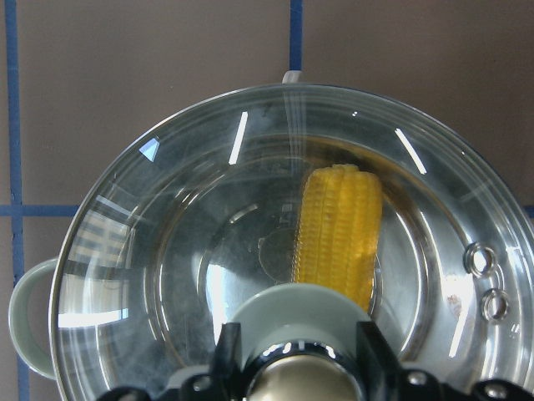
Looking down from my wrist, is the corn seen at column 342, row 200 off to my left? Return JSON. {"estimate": false}
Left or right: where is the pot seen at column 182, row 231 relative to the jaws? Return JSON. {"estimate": "left"}
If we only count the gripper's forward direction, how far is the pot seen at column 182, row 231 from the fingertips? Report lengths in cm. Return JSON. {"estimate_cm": 9}
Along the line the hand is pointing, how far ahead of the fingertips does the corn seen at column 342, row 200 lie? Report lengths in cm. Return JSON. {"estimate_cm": 7}
